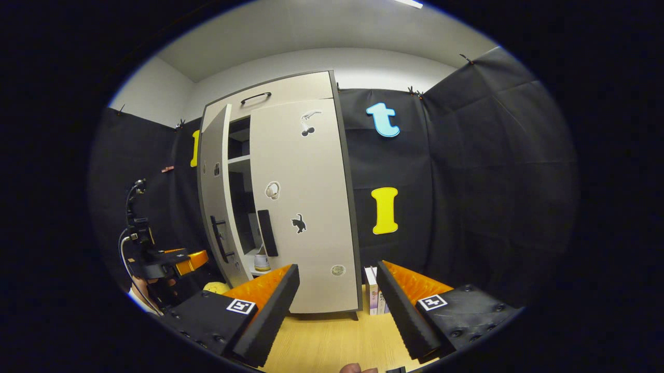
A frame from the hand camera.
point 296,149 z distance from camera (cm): 43.7
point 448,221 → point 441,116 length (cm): 78.0
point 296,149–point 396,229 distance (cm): 87.6
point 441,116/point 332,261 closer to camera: point 332,261
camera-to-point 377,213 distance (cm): 100.3
